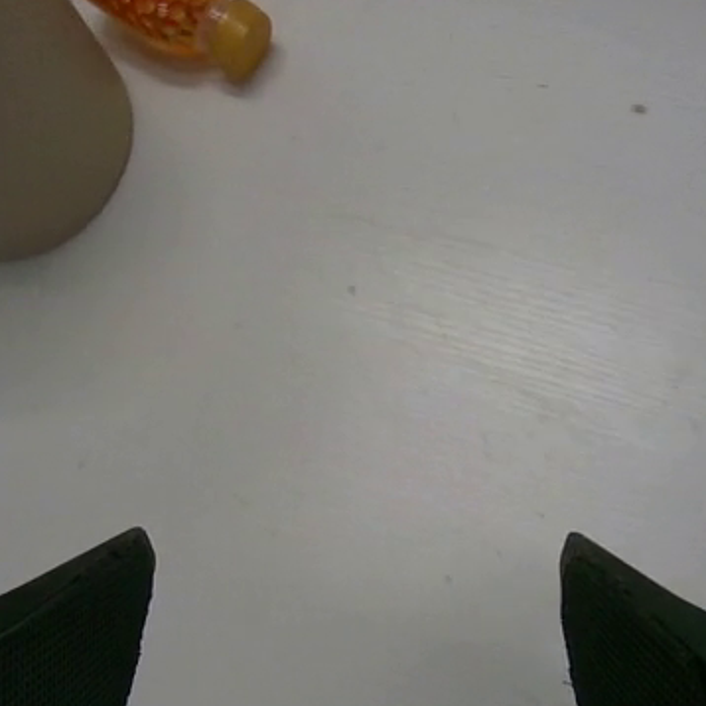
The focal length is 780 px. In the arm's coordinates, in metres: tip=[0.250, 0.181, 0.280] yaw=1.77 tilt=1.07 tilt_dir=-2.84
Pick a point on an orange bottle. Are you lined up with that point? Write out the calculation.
Orange bottle: pixel (192, 18)
Where the gripper would land if lowered vertically: (463, 583)
Error right in the image ≈ -0.150 m
Error up in the image ≈ 0.319 m
Image right, in the arm's axes = (cos(yaw), sin(yaw)) = (cos(1.77), sin(1.77)) = (-0.198, 0.980)
Image up, in the arm's axes = (-sin(yaw), cos(yaw)) = (-0.980, -0.198)
Move = error right × image right + error up × image up = -0.150 × (-0.198, 0.980) + 0.319 × (-0.980, -0.198) = (-0.283, -0.210) m
Target = tip + move = (0.250, 0.181) + (-0.283, -0.210) = (-0.033, -0.029) m
Length of the move = √((-0.283)² + (-0.210)²) = 0.352 m
Lined up (within 0.02 m)? 0.352 ≥ 0.02, so no
